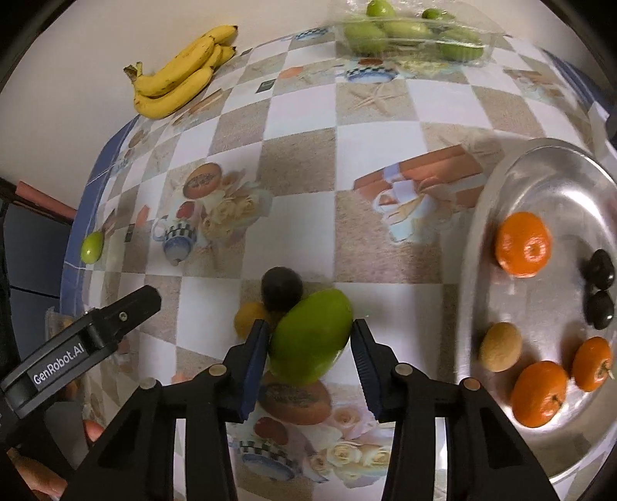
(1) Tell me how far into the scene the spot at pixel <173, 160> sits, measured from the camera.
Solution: 23 centimeters
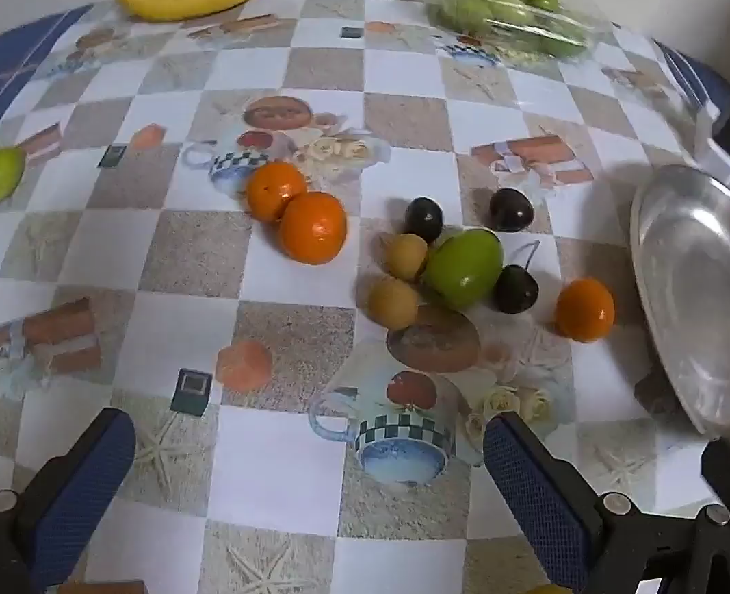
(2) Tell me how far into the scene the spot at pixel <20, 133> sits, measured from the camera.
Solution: 34 centimeters
